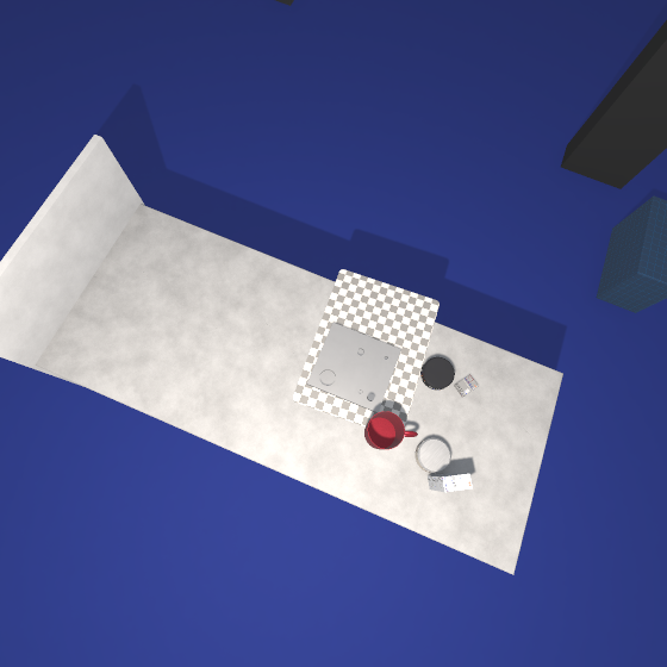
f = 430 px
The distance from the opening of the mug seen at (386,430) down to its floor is 9.3 cm.
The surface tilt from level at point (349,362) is 0°.
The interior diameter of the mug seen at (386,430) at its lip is 8.6 cm.
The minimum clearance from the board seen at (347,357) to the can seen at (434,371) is 6.9 cm.
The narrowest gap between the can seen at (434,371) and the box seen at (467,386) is 1.3 cm.
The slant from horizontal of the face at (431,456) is 0°.
